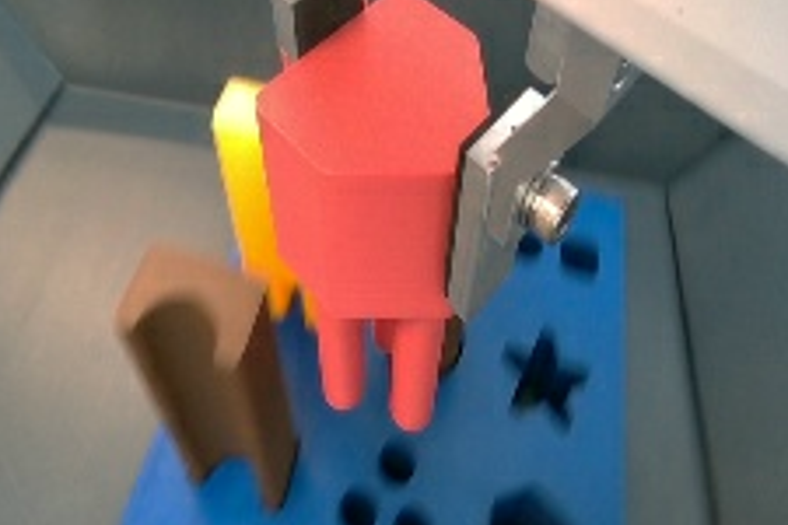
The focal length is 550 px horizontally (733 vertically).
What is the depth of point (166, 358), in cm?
20.8
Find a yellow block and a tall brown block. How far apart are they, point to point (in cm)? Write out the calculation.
Yellow block: pixel (236, 134), depth ~ 23.1 cm
Tall brown block: pixel (201, 334), depth ~ 20.6 cm
Difference in the image plane ~ 6.3 cm
Depth difference = 23.1 - 20.6 = 2.5 cm
Straight-line distance = sqrt(difference in the image plane**2 + depth difference**2) = sqrt(6.3**2 + 2.5**2) = 6.8 cm
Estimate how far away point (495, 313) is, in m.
0.311
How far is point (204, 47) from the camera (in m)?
0.439
